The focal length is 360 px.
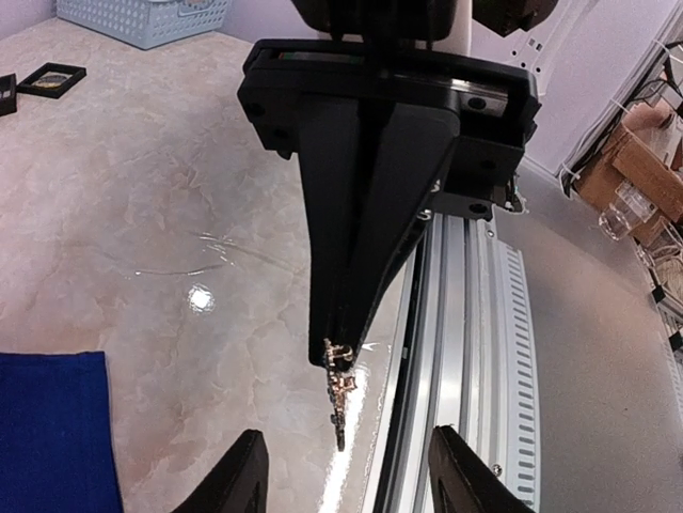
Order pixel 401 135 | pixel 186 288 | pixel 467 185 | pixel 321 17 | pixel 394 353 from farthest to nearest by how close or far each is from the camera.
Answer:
pixel 394 353 > pixel 186 288 > pixel 467 185 > pixel 401 135 > pixel 321 17

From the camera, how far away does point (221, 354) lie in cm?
22.7

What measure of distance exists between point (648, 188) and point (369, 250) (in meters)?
0.81

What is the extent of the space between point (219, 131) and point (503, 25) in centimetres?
30.2

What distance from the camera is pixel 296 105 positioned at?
4.47 inches

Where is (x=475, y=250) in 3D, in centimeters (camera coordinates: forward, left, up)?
(39.5, -14.8, 0.4)

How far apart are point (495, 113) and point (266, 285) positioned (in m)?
0.21

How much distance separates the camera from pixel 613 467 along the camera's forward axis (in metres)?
0.26

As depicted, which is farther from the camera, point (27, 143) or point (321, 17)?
point (27, 143)

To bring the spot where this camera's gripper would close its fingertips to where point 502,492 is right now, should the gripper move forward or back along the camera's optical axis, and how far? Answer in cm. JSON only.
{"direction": "back", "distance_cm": 3.0}

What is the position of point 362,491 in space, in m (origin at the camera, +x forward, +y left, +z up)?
(0.199, -0.013, -0.146)

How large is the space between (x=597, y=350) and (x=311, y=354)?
0.42m

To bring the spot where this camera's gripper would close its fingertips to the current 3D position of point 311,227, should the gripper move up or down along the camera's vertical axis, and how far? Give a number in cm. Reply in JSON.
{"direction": "up", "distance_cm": 6.0}

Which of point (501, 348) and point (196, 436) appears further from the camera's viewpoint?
point (501, 348)

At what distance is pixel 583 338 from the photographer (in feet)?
1.22

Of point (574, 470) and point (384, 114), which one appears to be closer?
point (384, 114)

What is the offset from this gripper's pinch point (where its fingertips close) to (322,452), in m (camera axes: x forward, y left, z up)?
(0.115, 0.011, -0.069)

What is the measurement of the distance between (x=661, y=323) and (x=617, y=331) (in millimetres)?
203

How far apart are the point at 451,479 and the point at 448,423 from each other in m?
0.20

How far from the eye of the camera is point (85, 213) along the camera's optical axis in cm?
25.1

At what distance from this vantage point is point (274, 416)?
0.700 ft

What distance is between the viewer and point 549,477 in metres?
0.24

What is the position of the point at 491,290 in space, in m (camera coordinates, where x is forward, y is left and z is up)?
(0.361, -0.154, -0.037)

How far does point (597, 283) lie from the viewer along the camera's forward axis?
464 mm

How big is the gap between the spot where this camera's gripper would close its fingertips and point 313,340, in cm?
3.1

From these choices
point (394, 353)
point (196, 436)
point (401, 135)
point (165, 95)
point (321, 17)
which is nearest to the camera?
point (321, 17)

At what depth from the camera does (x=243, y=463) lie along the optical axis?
76mm
